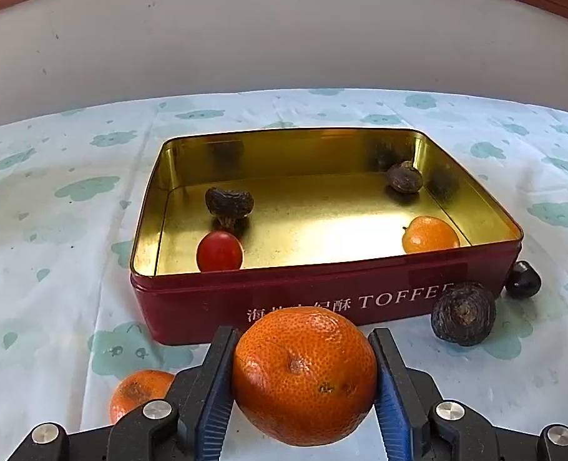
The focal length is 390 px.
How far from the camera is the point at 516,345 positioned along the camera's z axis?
20.0 centimetres

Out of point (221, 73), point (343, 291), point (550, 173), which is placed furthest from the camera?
point (221, 73)

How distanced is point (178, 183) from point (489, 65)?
2.423 feet

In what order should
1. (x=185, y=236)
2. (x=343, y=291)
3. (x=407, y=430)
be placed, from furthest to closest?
(x=185, y=236), (x=343, y=291), (x=407, y=430)

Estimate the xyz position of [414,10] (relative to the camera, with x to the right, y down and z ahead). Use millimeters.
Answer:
(251, -435, 635)

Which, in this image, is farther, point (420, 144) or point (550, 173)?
point (550, 173)

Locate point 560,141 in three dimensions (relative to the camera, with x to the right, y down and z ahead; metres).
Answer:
(0.456, -0.152, 0.504)

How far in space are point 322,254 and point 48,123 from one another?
505mm

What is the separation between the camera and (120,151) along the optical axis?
41.6 cm

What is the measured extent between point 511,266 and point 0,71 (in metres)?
0.89

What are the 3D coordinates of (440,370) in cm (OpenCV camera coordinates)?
(8.6, 7.8, 19.1)

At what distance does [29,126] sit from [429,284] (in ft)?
2.02

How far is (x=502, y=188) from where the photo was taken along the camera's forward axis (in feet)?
1.18

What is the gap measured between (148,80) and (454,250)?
0.65m

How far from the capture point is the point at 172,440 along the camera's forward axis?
0.07 m

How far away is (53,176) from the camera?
0.37m

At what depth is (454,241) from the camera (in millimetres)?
243

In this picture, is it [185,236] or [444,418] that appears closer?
[444,418]

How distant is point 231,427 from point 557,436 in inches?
5.78

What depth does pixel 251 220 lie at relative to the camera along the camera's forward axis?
0.30 metres

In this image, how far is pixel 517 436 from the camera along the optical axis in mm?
69

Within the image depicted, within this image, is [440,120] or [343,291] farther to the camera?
[440,120]

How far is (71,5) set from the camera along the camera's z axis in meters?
0.55
